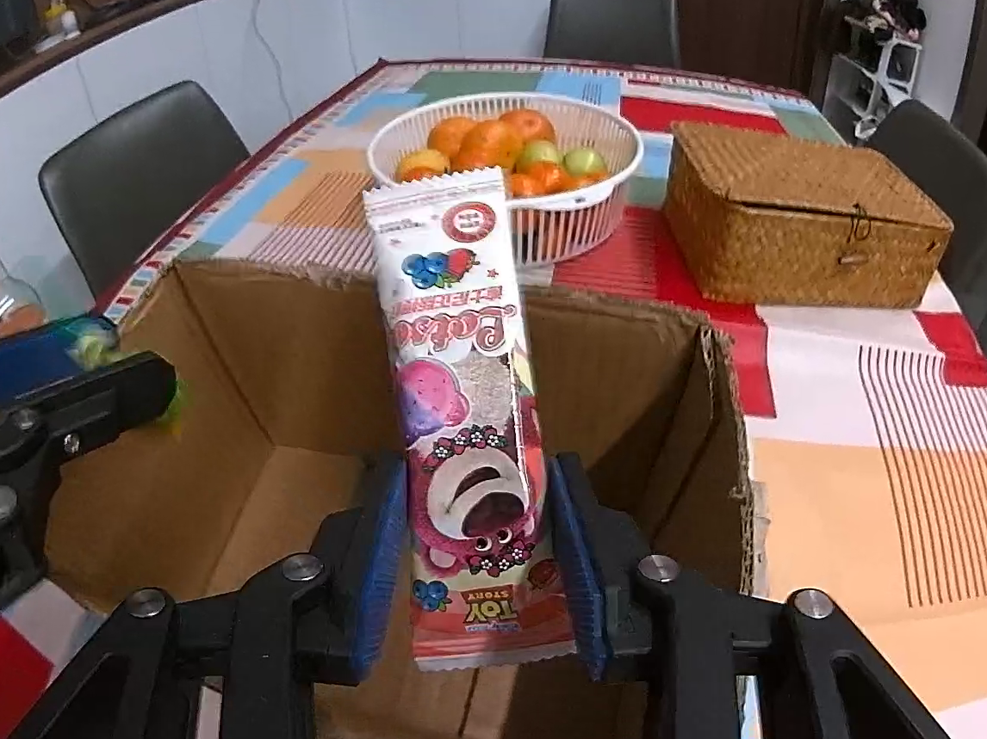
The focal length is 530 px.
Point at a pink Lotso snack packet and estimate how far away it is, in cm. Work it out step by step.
Location: (460, 385)
Endpoints: (401, 426), (535, 411)
Size in the image = √((535 - 401)² + (426 - 411)²) = 135 px
Real size ≈ 2.9 cm
Depth = focal length · real size / size in the image = 530 · 2.9 / 135 = 11.4 cm
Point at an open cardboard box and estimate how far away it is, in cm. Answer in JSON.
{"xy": [230, 354], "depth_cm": 24.7}
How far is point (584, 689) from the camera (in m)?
0.202
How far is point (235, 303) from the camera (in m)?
0.217
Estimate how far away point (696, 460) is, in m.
0.167
